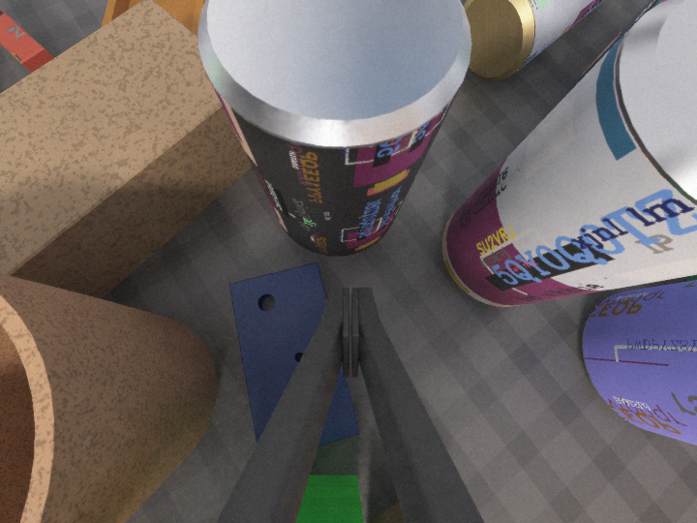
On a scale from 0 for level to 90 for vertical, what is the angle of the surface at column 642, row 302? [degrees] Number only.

90

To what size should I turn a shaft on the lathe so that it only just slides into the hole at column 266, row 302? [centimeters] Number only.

0.9

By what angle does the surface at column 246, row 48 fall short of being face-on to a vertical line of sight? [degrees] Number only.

0

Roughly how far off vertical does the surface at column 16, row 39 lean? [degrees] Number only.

90

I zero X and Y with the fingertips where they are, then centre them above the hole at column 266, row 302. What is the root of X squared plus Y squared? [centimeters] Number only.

4.3

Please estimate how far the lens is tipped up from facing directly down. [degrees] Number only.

14

